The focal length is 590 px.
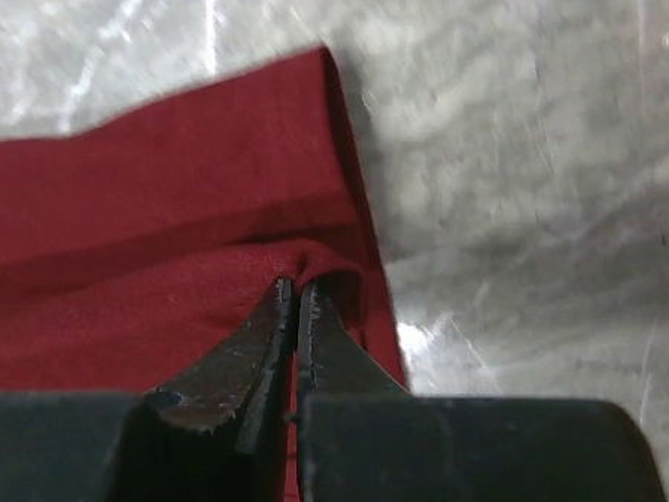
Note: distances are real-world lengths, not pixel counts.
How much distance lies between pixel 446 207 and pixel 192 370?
0.11m

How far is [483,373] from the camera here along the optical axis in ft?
0.60

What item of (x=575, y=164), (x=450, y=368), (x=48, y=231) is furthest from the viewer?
(x=48, y=231)

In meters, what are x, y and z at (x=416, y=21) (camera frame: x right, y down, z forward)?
(0.023, -0.066, 0.165)

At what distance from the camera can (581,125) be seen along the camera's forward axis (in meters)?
0.16

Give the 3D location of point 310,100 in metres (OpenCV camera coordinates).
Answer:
(-0.007, -0.046, 0.176)

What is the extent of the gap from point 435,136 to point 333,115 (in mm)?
31

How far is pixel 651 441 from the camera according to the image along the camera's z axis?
17.3 cm

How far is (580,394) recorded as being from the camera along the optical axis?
0.18 metres

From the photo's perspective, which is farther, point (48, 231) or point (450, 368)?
point (48, 231)

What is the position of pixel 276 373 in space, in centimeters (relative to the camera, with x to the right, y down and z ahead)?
(-0.9, 1.8, 9.0)

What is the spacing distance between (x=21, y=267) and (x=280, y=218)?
0.11 meters

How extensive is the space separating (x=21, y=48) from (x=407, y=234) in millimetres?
152

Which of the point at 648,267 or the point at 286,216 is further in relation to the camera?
the point at 286,216

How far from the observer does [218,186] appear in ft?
0.62

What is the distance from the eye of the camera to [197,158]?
7.52 inches

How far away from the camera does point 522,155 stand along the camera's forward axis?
0.542 ft

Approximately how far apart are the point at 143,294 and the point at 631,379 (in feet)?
0.52

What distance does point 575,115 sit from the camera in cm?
15.9

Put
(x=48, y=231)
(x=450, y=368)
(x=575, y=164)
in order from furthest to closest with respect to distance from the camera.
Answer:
(x=48, y=231)
(x=450, y=368)
(x=575, y=164)

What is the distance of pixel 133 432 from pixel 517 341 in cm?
15.9

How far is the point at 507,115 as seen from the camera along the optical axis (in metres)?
0.16

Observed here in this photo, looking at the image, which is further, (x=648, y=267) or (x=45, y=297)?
(x=45, y=297)
